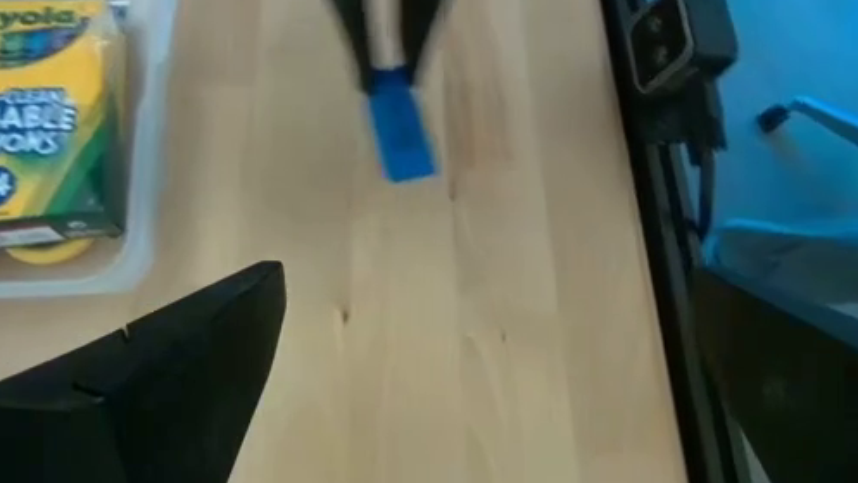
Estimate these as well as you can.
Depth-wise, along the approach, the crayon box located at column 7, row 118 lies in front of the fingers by 4.3 inches.
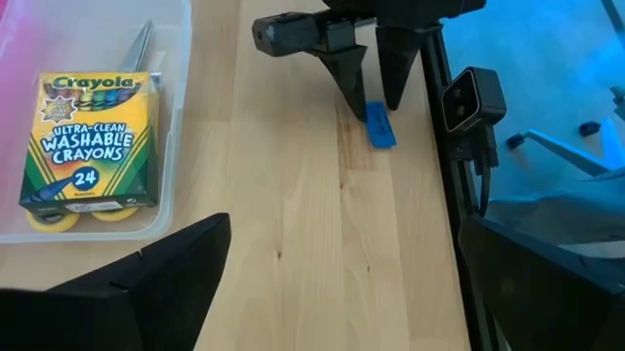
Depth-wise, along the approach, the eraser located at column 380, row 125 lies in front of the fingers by 7.7 inches.
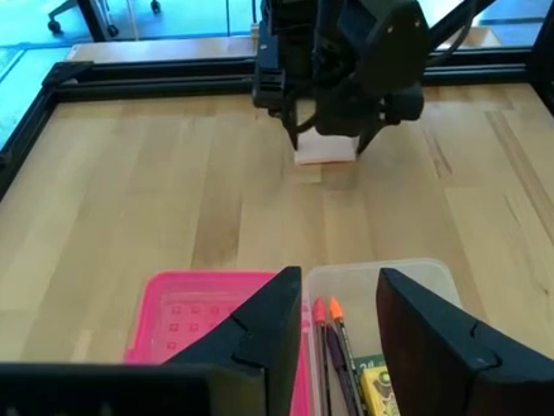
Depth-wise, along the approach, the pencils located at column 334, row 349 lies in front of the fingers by 7.6 inches.
